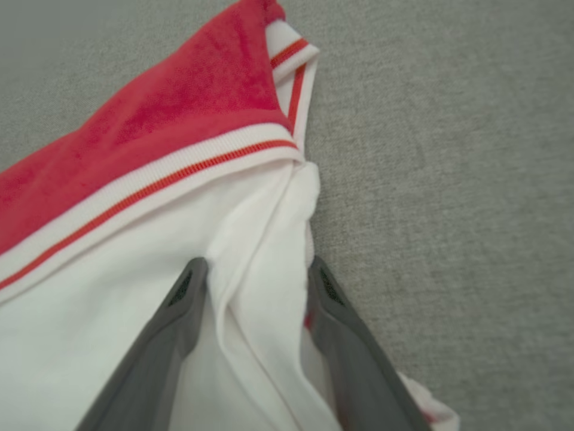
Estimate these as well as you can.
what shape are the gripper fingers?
They're long and narrow, tapering toward rounded tips.
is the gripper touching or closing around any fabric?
Yes, its two fingers are around a fold of white fabric.
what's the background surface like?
It's a plain grey surface that looks like woven fabric.
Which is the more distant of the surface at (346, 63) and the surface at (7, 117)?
The surface at (7, 117)
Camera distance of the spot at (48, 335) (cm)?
9.0 cm
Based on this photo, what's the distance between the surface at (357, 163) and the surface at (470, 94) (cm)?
4.7 cm
